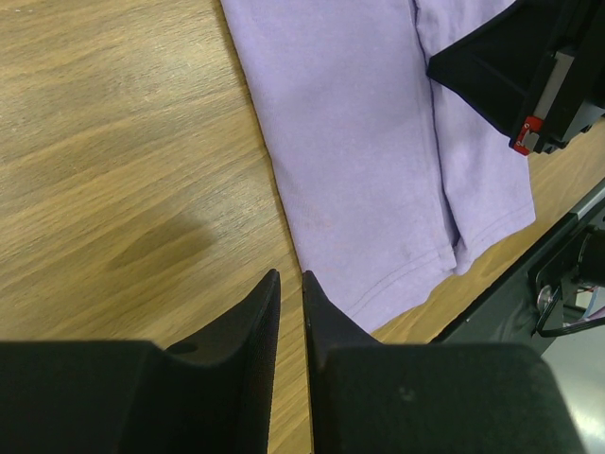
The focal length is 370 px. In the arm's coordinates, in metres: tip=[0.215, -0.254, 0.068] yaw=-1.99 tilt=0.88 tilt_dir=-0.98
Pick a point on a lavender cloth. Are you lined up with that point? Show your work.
Lavender cloth: at (338, 84)
Where the gripper would land, going straight down: (236, 253)
Offset right in the image ≈ 0.060 m
Offset up in the image ≈ 0.090 m
Image right, in the arm's axes = (cos(yaw), sin(yaw)) = (cos(-1.99), sin(-1.99)) = (-0.407, -0.913)
Image up, in the arm's axes = (-sin(yaw), cos(yaw)) = (0.913, -0.407)
Move = offset right × image right + offset up × image up = 0.060 × (-0.407, -0.913) + 0.090 × (0.913, -0.407) = (0.058, -0.091) m
New position = tip + move = (0.215, -0.254) + (0.058, -0.091) = (0.273, -0.345) m
Distance to move = √(0.058² + (-0.091)²) = 0.108 m
Lined up (within 0.02 m)? 0.108 ≥ 0.02, so no
